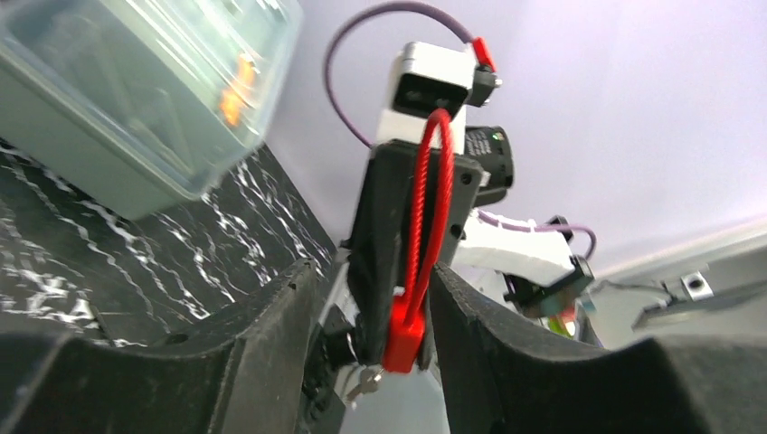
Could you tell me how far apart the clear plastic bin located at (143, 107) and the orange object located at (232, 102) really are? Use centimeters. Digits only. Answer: 7.7
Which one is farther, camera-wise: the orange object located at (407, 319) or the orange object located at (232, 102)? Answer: orange object located at (232, 102)
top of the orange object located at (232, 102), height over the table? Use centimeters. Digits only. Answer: 21.8
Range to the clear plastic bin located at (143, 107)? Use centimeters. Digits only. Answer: 34.7
